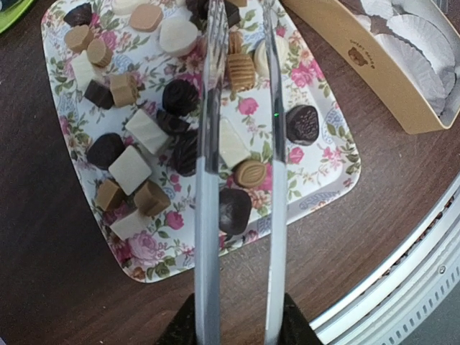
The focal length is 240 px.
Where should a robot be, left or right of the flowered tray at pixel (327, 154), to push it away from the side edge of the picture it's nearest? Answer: right
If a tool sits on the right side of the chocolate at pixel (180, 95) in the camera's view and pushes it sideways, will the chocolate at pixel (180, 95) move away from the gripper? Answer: yes
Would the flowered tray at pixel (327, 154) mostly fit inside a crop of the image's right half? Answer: yes
